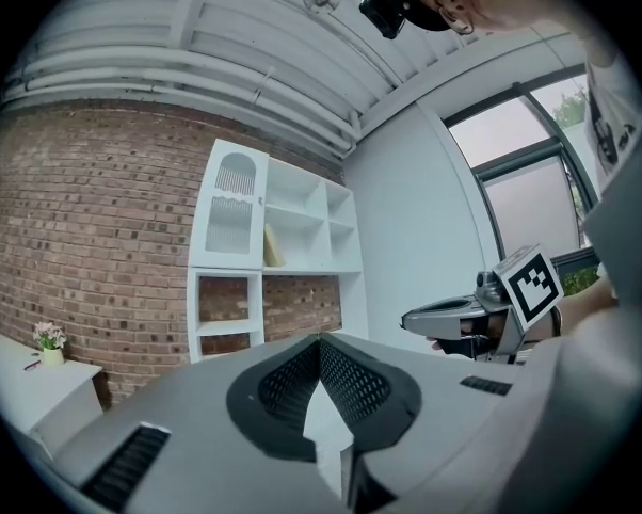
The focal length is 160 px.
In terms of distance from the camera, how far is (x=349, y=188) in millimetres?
1692

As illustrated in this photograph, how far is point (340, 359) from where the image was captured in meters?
0.081

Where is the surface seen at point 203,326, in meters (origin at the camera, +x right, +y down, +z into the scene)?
(-0.517, 0.310, 0.587)

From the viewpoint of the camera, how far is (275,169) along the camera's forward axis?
899 millimetres

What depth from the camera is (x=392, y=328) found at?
1.249 meters

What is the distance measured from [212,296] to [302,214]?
69.1 centimetres

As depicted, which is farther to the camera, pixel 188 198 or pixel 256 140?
pixel 256 140

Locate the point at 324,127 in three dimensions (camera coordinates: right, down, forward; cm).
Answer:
(3.3, -117.3, 121.6)

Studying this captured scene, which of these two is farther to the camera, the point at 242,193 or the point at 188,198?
the point at 188,198

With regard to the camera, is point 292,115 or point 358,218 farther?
point 358,218

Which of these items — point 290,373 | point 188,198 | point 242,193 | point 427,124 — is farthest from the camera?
point 427,124

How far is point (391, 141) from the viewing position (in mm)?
1289

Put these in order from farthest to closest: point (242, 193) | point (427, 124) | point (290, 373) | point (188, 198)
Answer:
point (427, 124) > point (188, 198) > point (242, 193) > point (290, 373)

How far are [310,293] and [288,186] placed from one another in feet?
2.658

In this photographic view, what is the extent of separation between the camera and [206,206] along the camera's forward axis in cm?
57.6

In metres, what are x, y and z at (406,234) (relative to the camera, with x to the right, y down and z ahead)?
(0.698, -0.185, 1.211)

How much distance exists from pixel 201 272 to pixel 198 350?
330 millimetres

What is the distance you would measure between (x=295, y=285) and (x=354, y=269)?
1.410ft

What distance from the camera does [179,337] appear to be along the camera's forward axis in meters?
0.635

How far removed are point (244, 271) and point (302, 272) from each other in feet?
1.055

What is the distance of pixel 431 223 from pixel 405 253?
307 mm

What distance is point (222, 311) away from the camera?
80.8 centimetres

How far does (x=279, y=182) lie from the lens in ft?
3.375
